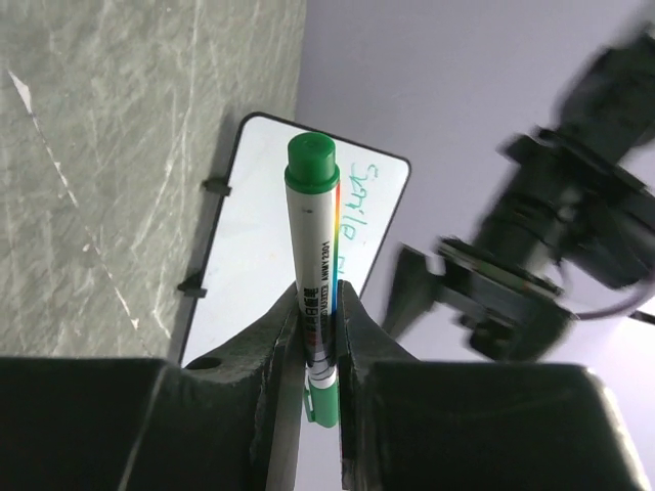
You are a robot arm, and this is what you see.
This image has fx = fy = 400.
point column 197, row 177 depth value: 19.1 inches
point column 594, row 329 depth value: 36.1 inches
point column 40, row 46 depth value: 9.2 inches
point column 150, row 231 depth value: 16.9 inches
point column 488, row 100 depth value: 27.8 inches
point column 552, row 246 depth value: 10.9 inches
